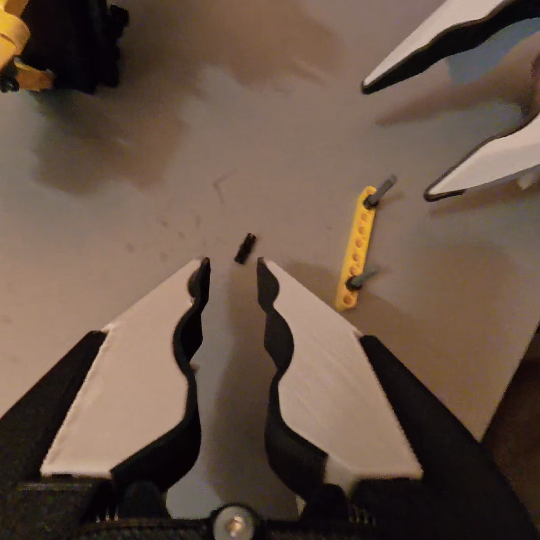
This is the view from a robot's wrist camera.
> Find the distance between point x=243, y=89 and the camera. Answer in meters.
About 0.220 m
> Kindly provide the distance between point x=169, y=298 and point x=537, y=145. Answer in meters.
About 0.152 m
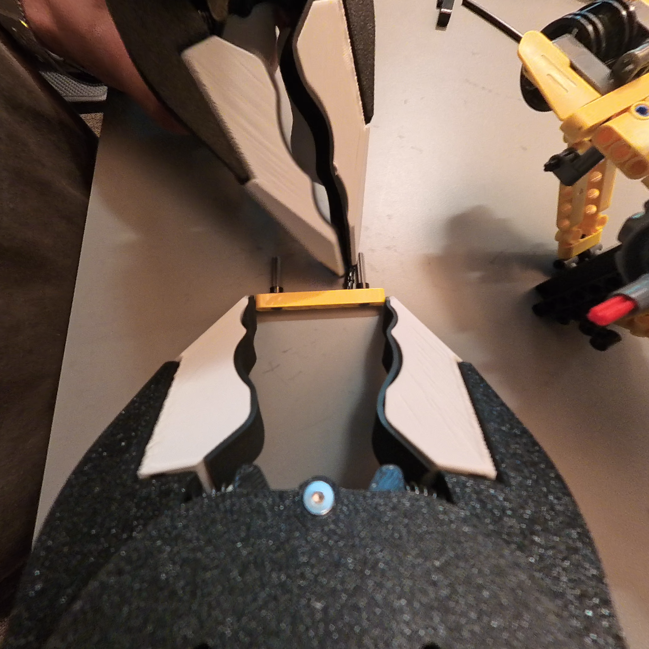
> Find the distance between point x=15, y=40 and the camera. Answer in meters.
About 0.147 m
> Kindly provide the distance between point x=629, y=237 and point x=17, y=140. Answer in meters.
About 0.260 m
